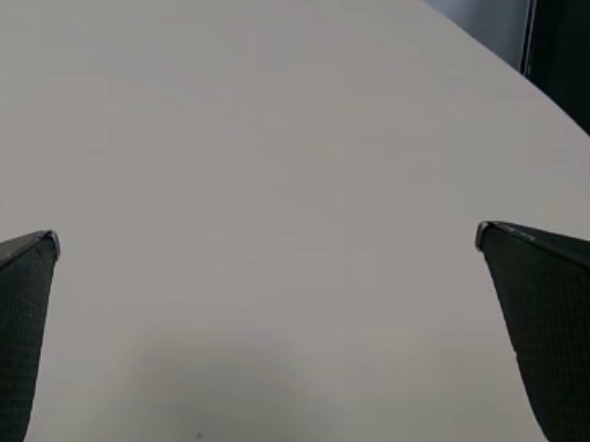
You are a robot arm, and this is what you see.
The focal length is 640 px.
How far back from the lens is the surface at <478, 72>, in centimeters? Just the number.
37.6
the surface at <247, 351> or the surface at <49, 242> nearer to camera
surface at <49, 242>
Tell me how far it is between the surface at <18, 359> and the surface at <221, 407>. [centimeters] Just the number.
7.1
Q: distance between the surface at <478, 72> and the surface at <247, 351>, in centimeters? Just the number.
27.2
